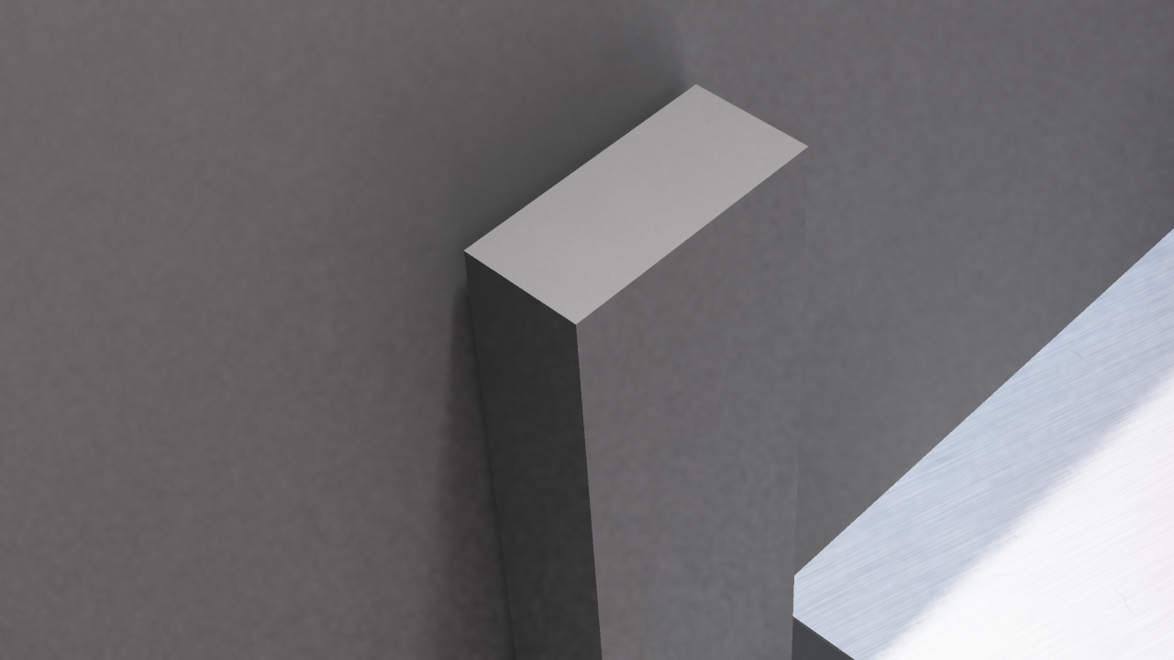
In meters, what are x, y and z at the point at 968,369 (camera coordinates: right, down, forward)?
(0.094, 0.010, 0.511)

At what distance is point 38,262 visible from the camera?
26.5 centimetres

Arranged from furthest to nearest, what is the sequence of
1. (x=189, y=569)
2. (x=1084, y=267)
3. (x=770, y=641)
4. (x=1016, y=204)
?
(x=1084, y=267) → (x=1016, y=204) → (x=770, y=641) → (x=189, y=569)

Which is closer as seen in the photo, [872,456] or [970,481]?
[872,456]

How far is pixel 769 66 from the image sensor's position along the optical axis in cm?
37.3

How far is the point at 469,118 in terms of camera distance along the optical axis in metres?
0.316

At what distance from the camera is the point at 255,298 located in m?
0.300

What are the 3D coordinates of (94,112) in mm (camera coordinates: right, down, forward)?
(-62, -27, 260)

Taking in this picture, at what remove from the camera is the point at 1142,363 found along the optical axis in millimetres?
684

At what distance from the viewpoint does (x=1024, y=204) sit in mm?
488

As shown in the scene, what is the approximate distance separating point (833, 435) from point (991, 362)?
68mm

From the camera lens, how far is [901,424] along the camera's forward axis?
497 millimetres

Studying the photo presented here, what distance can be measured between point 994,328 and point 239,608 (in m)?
0.240

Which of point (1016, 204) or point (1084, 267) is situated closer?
point (1016, 204)

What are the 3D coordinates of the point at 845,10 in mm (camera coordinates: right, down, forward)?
(48, -59, 383)

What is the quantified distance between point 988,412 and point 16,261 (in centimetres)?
45.9

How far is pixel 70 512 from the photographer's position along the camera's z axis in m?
0.293

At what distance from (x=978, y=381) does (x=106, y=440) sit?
282 millimetres

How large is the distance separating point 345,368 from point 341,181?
0.118 ft

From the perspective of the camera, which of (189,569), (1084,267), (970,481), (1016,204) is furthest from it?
(970,481)

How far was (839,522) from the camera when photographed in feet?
1.634

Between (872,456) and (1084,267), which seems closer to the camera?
(872,456)

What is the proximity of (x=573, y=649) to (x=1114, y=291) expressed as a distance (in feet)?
1.240
